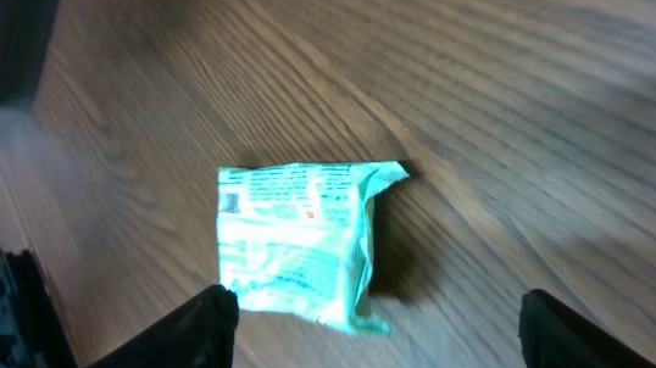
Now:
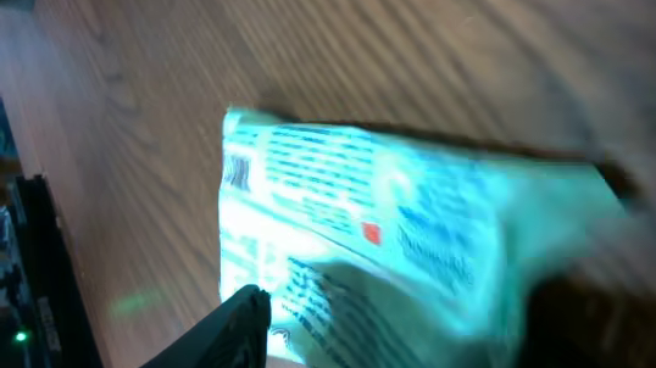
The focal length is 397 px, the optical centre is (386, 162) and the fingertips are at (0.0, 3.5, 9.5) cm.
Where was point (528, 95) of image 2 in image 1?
[379, 140]
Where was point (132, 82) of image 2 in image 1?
[135, 158]
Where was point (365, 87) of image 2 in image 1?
[302, 144]
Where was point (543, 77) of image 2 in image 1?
[384, 131]
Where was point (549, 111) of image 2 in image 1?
[388, 146]
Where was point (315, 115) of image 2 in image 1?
[274, 163]
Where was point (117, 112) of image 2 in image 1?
[120, 183]
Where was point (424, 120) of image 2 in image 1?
[334, 158]
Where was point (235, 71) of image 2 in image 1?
[221, 143]
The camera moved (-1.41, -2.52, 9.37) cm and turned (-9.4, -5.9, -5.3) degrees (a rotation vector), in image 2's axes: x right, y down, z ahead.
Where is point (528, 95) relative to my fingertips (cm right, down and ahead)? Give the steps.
Same point in image 1: (379, 140)
Lens distortion: small
Without the rotation = (379, 140) rotated by (9.4, 5.9, 5.3) degrees = (426, 75)
Disparity in x = 426 − 528 = -102 px
Pixels from centre = 426 − 386 = 40 px
Depth = (focal length × move right − pixels from centre × move ahead) ÷ disparity = (397 × (-1.41) − 40 × 9.37) ÷ (-102) = (-559.77 − 374.8) ÷ (-102) = -934.57 ÷ (-102) = 9.2 cm
Right of the camera = (x − centre x) × depth ÷ focal length = (528 − 386) × 9.2 ÷ 397 = 3.3 cm
Down from the camera = (y − centre y) × depth ÷ focal length = (95 − 162) × 9.2 ÷ 397 = -1.6 cm
Offset = (right, down, depth) − fingertips = (3.3, -1.6, 9.2) − (0.0, 3.5, 9.5) = (3.3, -5.1, -0.3) cm
Between the fingers? no
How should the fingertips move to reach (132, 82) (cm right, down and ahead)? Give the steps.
Same point in image 1: (135, 158)
Lens distortion: small
Without the rotation = (135, 158) rotated by (9.4, 5.9, 5.3) degrees = (189, 74)
Disparity in x = 189 − 132 = 57 px
Pixels from centre = 189 − 386 = -197 px
Depth = (focal length × move right − pixels from centre × move ahead) ÷ disparity = (397 × (-1.41) − (-197) × 9.37) ÷ 57 = (-559.77 − (-1845.89)) ÷ 57 = 1286.12 ÷ 57 = 22.6 cm
Right of the camera ≈ -14.7 cm
Down from the camera ≈ -4.6 cm
Offset = (right, down, depth) − fingertips = (-14.7, -4.6, 22.6) − (0.0, 3.5, 9.5) = (-14.7, -8.1, 13.1) cm
Between the fingers? no
